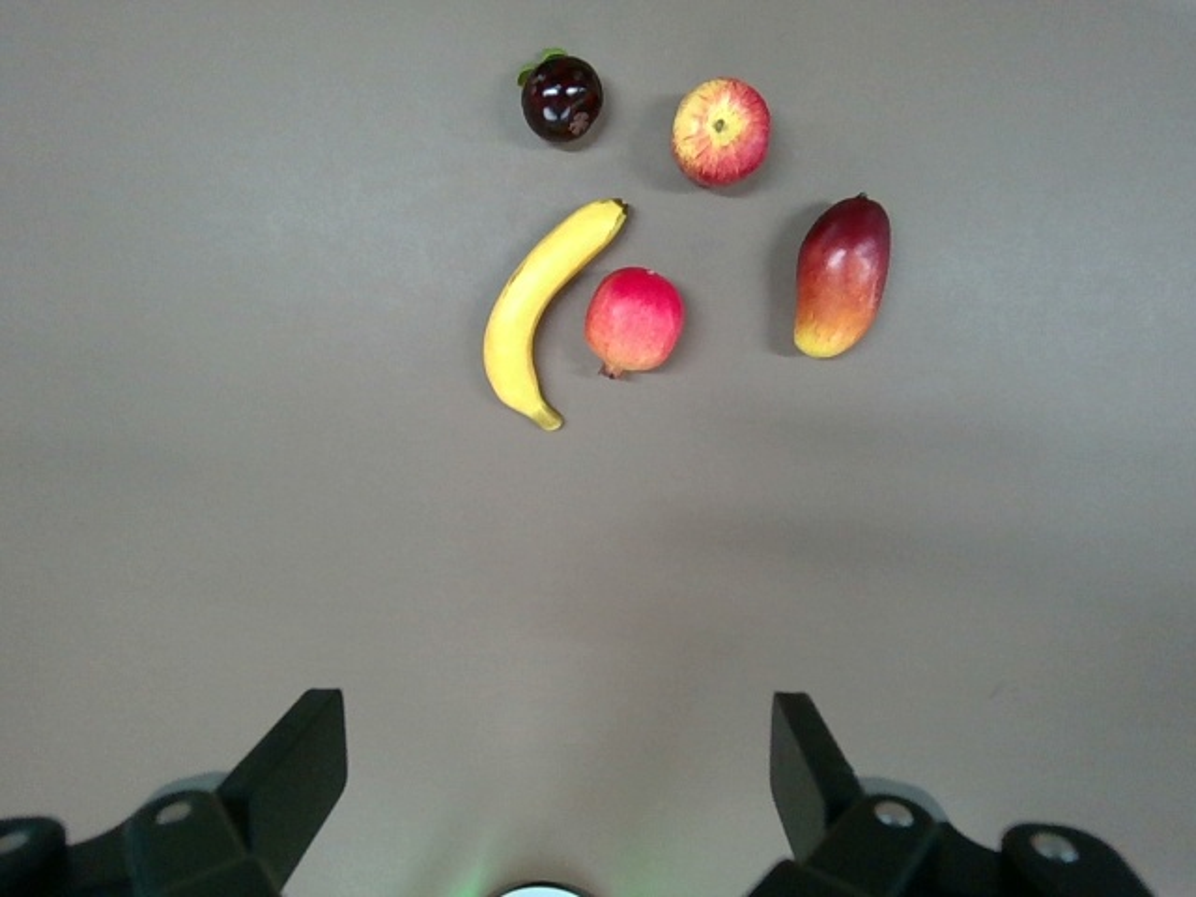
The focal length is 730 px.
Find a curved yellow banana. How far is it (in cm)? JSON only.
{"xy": [514, 322], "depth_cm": 56.6}
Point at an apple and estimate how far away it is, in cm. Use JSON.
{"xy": [724, 131], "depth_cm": 51.1}
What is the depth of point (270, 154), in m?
0.586
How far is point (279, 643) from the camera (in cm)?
67.3
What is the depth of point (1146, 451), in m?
0.604
